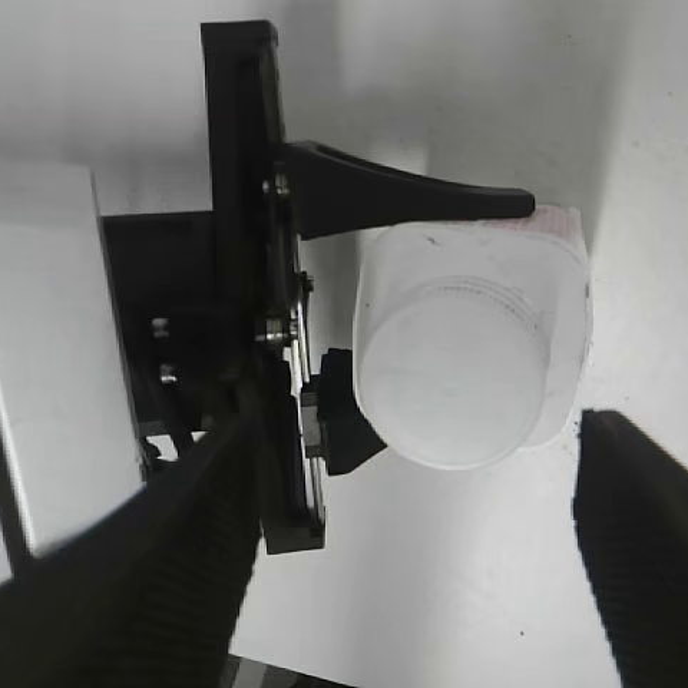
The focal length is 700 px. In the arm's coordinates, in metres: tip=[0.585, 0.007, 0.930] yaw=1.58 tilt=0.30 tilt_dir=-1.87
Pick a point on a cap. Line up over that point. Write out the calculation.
Cap: pixel (452, 366)
Where the gripper would land: (450, 403)
Gap right in the picture ≈ 0.000 m
Gap up in the picture ≈ 0.008 m
Picture right, in the arm's axes = (cos(yaw), sin(yaw)) = (cos(1.58), sin(1.58)) = (-0.009, 1.000)
Picture up, in the arm's axes = (-sin(yaw), cos(yaw)) = (-1.000, -0.009)
Move = gap right × picture right + gap up × picture up = 0.000 × (-0.009, 1.000) + 0.008 × (-1.000, -0.009) = (-0.008, 0.000) m
New position = tip + move = (0.585, 0.007) + (-0.008, 0.000) = (0.577, 0.007) m
Length of the move = √((-0.008)² + 0.000²) = 0.008 m
Lined up before moving (within 0.02 m)? 0.008 < 0.02, so yes
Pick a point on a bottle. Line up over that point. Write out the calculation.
Bottle: pixel (565, 307)
Where the gripper would land: (450, 403)
Gap right in the picture ≈ 0.020 m
Gap up in the picture ≈ 0.013 m
Picture right, in the arm's axes = (cos(yaw), sin(yaw)) = (cos(1.58), sin(1.58)) = (-0.009, 1.000)
Picture up, in the arm's axes = (-sin(yaw), cos(yaw)) = (-1.000, -0.009)
Move = gap right × picture right + gap up × picture up = 0.020 × (-0.009, 1.000) + 0.013 × (-1.000, -0.009) = (-0.013, 0.020) m
New position = tip + move = (0.585, 0.007) + (-0.013, 0.020) = (0.572, 0.027) m
Length of the move = √((-0.013)² + 0.020²) = 0.024 m
Lined up before moving (within 0.02 m)? 0.024 ≥ 0.02, so no
